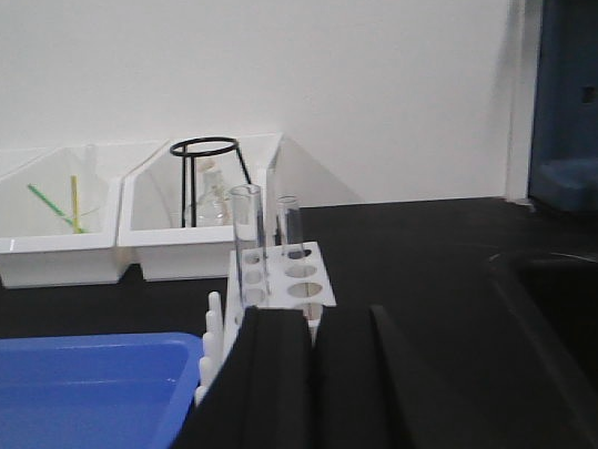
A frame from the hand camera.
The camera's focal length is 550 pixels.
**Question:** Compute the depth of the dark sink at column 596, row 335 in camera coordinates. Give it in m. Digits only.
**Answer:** 0.598

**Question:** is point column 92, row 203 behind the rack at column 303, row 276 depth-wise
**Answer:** yes

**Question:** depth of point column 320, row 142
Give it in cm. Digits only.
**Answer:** 75.6

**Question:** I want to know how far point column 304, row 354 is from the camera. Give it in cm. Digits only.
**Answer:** 9.5

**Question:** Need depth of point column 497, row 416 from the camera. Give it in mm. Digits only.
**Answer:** 377

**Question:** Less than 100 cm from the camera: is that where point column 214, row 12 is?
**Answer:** yes

